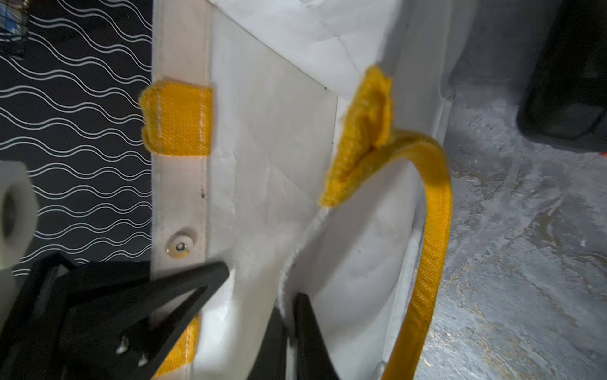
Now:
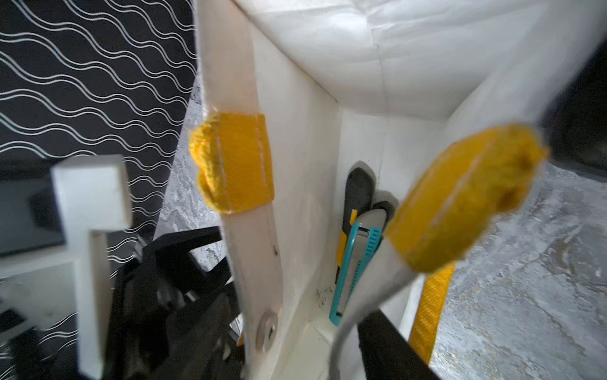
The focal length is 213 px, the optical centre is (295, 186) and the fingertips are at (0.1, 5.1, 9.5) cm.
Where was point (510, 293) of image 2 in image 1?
[499, 269]
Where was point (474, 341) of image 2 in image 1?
[468, 319]
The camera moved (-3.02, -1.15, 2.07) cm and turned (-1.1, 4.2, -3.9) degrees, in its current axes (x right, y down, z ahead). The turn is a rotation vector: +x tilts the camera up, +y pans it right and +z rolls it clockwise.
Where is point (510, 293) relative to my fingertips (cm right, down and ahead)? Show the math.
In image 1: (499, 269)
Lens distortion: small
Without the rotation = (499, 269) rotated by (1.1, -4.2, 3.9) degrees = (464, 272)
Parallax in x = 464 - 510 = -46 px
Pixels from centre = 464 - 295 = 169 px
Depth = (focal length * move right - pixels from centre * move ahead) / parallax = (213 * (-3.02) - 169 * 2.07) / (-46) = (-643.26 - 349.83) / (-46) = -993.09 / (-46) = 21.6 cm
Right of the camera ~ 22.0 cm
Down from the camera ~ 10.1 cm
Offset = (right, down, depth) - fingertips = (22.0, 10.1, 21.6) - (0.1, 5.1, 9.5) = (21.9, 5.0, 12.1) cm
Between the fingers? no
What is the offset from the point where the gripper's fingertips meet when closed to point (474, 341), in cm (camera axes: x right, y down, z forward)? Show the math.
In image 1: (468, 319)
Lens distortion: small
Without the rotation = (468, 319) rotated by (1.1, -4.2, 3.9) degrees = (433, 317)
Parallax in x = 433 - 474 = -41 px
Pixels from centre = 433 - 295 = 138 px
Depth = (focal length * move right - pixels from centre * move ahead) / parallax = (213 * (-3.02) - 138 * 2.07) / (-41) = (-643.26 - 285.66) / (-41) = -928.92 / (-41) = 22.7 cm
Right of the camera ~ 19.3 cm
Down from the camera ~ 15.5 cm
Offset = (right, down, depth) - fingertips = (19.3, 15.5, 22.7) - (0.1, 5.1, 9.5) = (19.2, 10.4, 13.2) cm
Between the fingers? no
